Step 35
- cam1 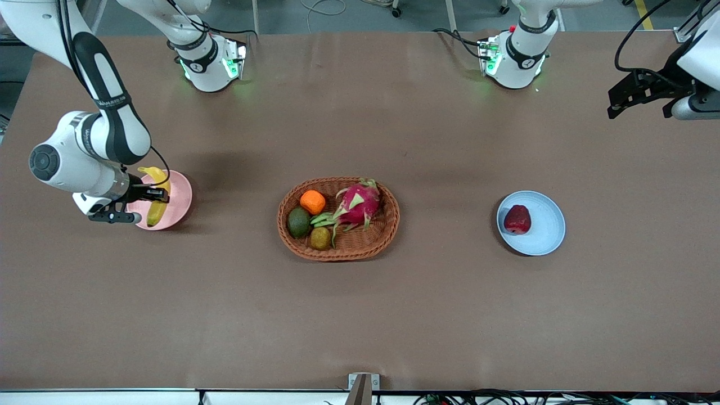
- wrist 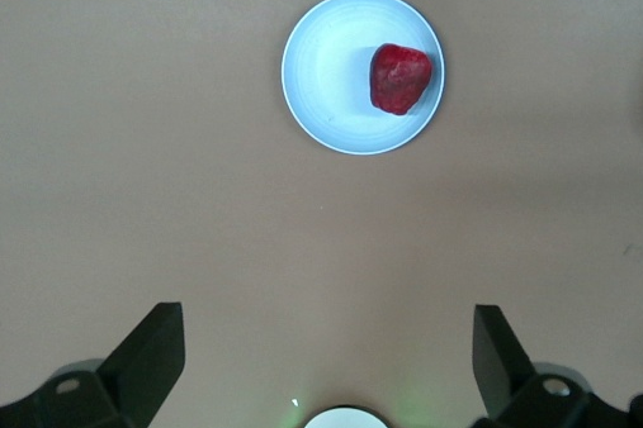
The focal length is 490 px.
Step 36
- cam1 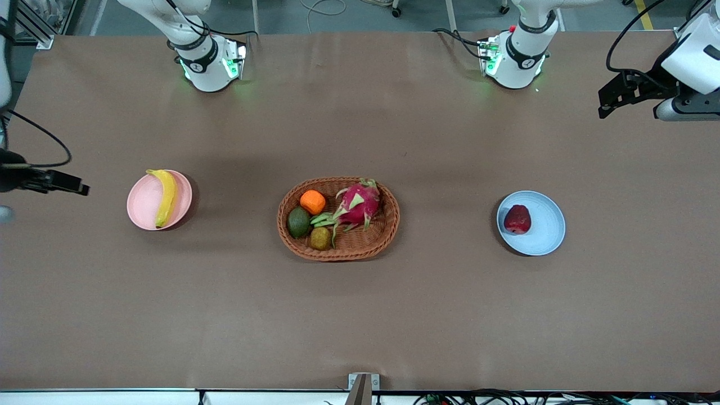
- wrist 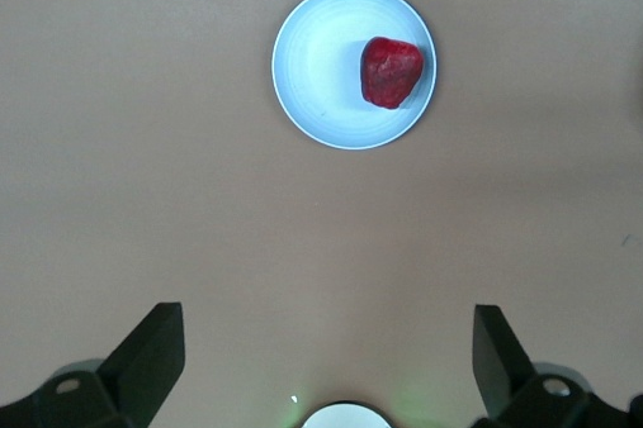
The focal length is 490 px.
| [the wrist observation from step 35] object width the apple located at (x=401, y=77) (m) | 0.068 |
